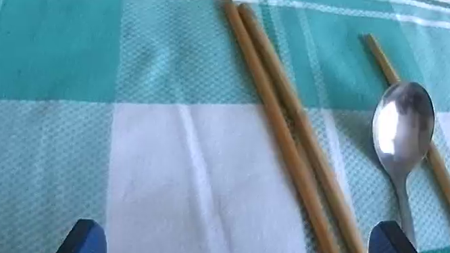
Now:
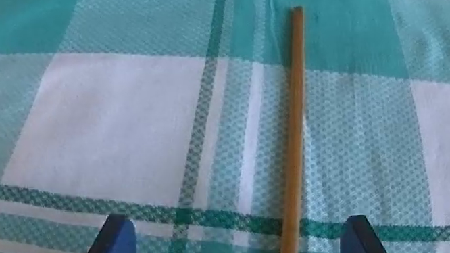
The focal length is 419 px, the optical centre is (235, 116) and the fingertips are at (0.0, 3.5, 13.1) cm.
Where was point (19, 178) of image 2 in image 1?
out of view
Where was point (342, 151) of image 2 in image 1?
[16, 190]
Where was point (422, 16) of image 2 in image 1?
[159, 22]
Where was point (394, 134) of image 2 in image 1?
[77, 170]
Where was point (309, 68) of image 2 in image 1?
[7, 98]
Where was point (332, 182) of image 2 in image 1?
[1, 226]
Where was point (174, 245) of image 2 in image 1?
out of view
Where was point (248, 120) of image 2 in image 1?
out of view
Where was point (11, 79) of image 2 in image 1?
out of view
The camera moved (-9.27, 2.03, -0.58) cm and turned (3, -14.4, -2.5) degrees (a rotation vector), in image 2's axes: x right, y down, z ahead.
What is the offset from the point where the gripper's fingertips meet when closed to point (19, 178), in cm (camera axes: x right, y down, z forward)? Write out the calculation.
In image 1: out of view, so can't triangulate
Depth ≈ 15.6 cm
Right of the camera ≈ -8.9 cm
Down from the camera ≈ 2.6 cm
From the fingertips = (right, down, depth) − fingertips = (-8.9, 2.6, 15.6) − (0.0, 3.5, 13.1) = (-8.9, -0.9, 2.5) cm
Would closing now pinch that exact spot? no
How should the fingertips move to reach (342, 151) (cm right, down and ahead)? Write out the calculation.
In image 1: (16, 190)
Lens distortion: too large to triangulate
Depth ≈ 16.8 cm
Right of the camera = (x − centre x) × depth ÷ focal length = (342 − 235) × 16.8 ÷ 419 = 4.3 cm
Down from the camera = (y − centre y) × depth ÷ focal length = (151 − 116) × 16.8 ÷ 419 = 1.4 cm
From the fingertips = (right, down, depth) − fingertips = (4.3, 1.4, 16.8) − (0.0, 3.5, 13.1) = (4.3, -2.1, 3.7) cm
Would closing now pinch that exact spot? no
